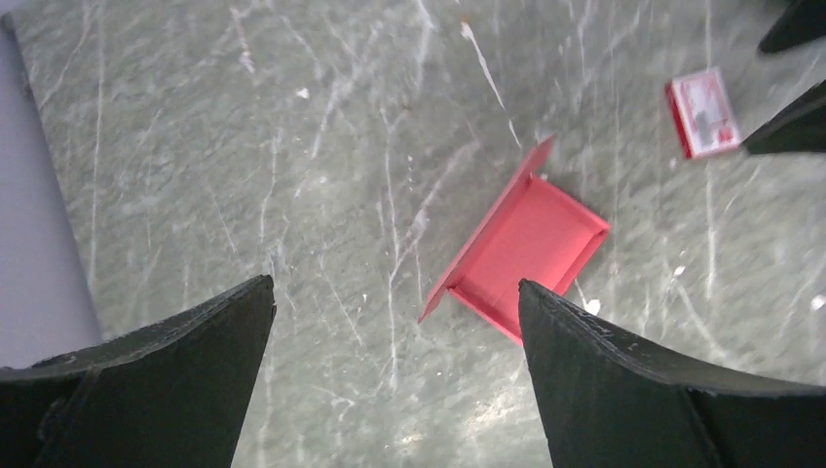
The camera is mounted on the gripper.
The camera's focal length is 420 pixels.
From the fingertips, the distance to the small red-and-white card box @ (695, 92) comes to 35.0 cm.
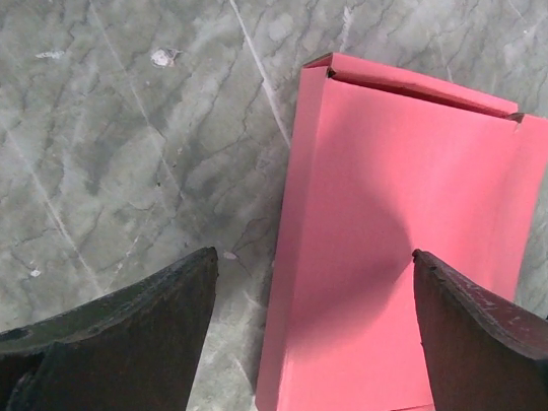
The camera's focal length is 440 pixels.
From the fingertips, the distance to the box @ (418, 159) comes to 4.9 cm.
